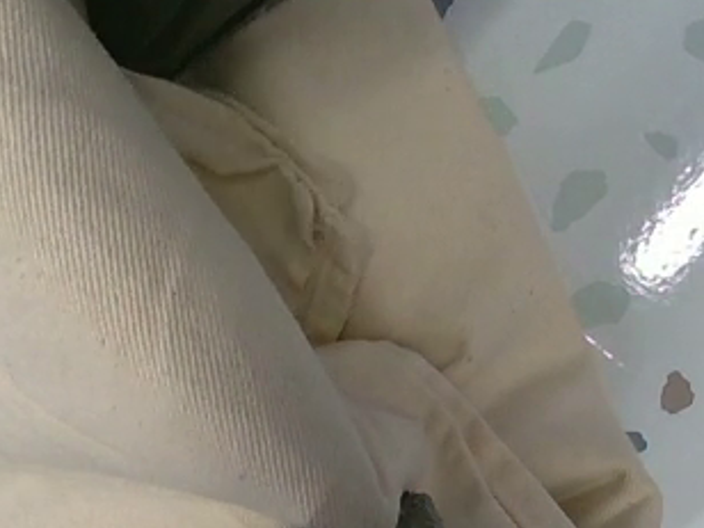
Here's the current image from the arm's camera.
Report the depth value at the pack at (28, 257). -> about 5 inches
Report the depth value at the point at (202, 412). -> about 5 inches
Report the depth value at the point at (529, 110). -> about 8 inches
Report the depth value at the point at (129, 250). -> about 5 inches
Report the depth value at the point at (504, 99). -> about 8 inches
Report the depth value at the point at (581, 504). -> about 8 inches
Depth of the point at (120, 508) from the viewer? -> about 6 inches
